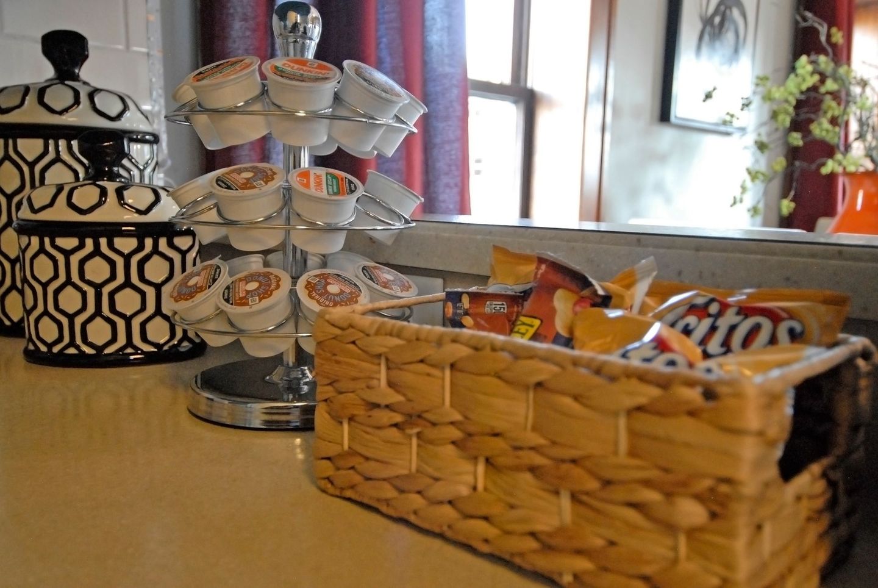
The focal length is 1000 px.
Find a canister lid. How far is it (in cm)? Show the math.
Pixel: (99, 190)
Opposite edges: (24, 199), (166, 188)
Size in pixels = sqrt((166 - 24)**2 + (199 - 188)**2) = 142 px
True size ~ 10.7 cm
Depth = focal length * true size / size in pixels = 1000 * 10.7 / 142 = 75.4 cm
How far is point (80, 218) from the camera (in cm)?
73.9
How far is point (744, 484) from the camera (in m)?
0.42
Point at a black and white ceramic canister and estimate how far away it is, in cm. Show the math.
Pixel: (102, 266)
Opposite edges: (91, 131), (109, 365)
Size in pixels = sqrt((109 - 91)**2 + (365 - 131)**2) = 235 px
True size ~ 17.6 cm
Depth = focal length * true size / size in pixels = 1000 * 17.6 / 235 = 74.9 cm
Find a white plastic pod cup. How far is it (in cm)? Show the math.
Pixel: (366, 101)
Opposite edges: (350, 147), (375, 69)
Size in pixels = sqrt((375 - 350)**2 + (147 - 69)**2) = 82 px
True size ~ 5.3 cm
Depth = focal length * true size / size in pixels = 1000 * 5.3 / 82 = 64.6 cm
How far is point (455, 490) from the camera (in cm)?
49.8
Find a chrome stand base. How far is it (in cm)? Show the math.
Pixel: (255, 394)
Opposite edges: (189, 393), (315, 397)
Size in pixels = sqrt((315 - 189)**2 + (397 - 393)**2) = 126 px
True size ~ 8.3 cm
Depth = focal length * true size / size in pixels = 1000 * 8.3 / 126 = 65.9 cm
